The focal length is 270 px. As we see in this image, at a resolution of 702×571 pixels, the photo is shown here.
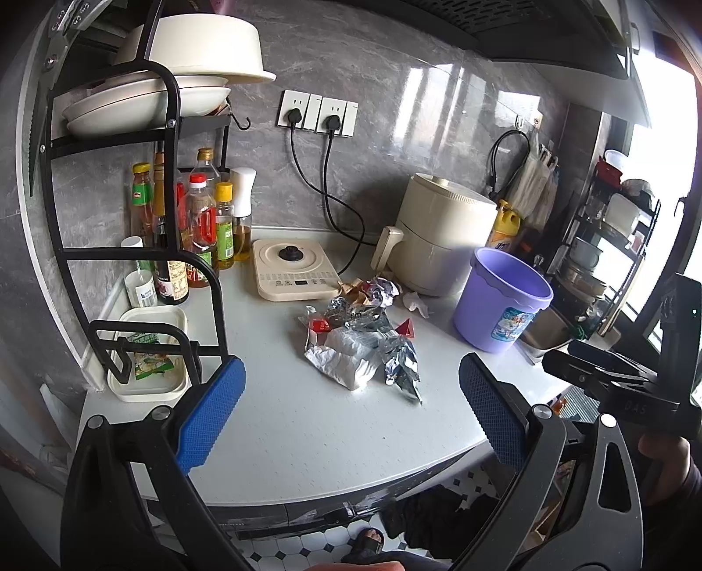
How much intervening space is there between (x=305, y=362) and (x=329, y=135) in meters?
0.481

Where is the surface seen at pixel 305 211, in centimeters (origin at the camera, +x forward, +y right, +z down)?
(65.7, -11.2, -17.6)

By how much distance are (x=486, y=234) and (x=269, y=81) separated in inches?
21.62

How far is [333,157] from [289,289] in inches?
13.11

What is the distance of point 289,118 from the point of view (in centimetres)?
49.4

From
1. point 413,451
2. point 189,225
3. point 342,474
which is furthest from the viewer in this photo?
point 189,225

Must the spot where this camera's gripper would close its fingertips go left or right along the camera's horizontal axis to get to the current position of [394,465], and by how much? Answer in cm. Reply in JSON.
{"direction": "right", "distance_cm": 5.6}

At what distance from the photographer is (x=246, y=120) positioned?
1.574ft

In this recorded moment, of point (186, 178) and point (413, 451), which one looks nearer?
point (413, 451)

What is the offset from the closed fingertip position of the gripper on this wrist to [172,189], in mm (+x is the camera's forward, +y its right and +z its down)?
(47, -146, -111)

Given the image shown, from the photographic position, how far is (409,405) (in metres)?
0.367

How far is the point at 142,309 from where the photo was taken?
35.8 cm

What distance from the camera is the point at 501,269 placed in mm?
557

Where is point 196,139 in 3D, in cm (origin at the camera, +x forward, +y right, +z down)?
(45.6, -33.4, -31.0)

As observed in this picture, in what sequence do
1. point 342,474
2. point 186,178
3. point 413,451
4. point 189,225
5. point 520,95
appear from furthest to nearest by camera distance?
point 520,95 > point 186,178 > point 189,225 > point 413,451 > point 342,474

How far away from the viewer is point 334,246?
0.716m

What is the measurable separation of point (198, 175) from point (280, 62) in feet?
1.017

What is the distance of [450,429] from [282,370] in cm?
26.6

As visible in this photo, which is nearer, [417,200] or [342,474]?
[342,474]

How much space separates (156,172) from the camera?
0.987ft

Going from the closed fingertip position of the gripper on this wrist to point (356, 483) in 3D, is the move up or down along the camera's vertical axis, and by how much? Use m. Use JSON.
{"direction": "down", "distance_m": 0.202}

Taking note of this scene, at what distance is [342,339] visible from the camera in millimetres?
417

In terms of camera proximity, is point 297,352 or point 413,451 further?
point 297,352

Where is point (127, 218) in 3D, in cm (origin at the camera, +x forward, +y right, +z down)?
(34.9, -39.6, -11.4)

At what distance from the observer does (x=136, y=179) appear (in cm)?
31.2

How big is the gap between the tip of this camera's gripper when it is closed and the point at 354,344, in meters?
0.285

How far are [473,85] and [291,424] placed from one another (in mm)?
886
